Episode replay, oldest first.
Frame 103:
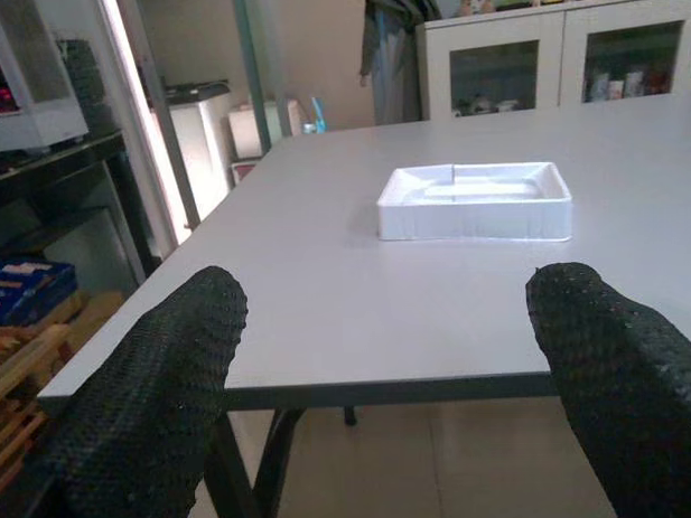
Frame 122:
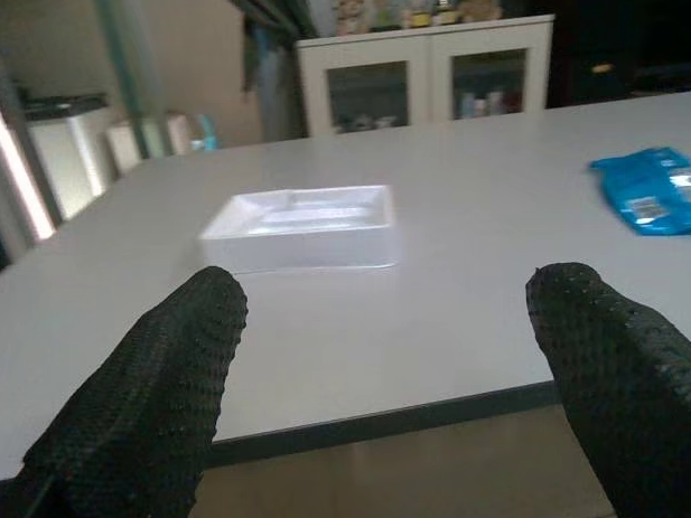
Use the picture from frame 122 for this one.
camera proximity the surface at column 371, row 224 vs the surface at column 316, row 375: The surface at column 316, row 375
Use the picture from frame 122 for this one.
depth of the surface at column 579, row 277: 3.4 inches
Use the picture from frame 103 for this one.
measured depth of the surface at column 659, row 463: 2.4 inches
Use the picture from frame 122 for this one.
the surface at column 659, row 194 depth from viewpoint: 14.6 inches
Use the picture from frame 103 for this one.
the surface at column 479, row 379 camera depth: 9.3 inches
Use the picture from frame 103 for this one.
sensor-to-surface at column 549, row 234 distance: 13.9 inches
